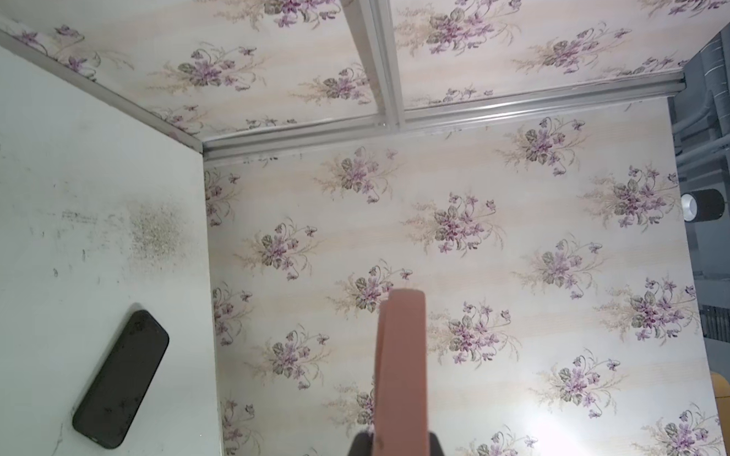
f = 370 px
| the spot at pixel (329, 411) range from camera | 763 mm |
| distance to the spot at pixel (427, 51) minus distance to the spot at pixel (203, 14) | 112 mm |
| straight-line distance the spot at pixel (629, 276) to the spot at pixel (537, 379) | 270 mm |
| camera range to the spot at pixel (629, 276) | 702 mm |
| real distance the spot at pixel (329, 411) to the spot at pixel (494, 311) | 389 mm |
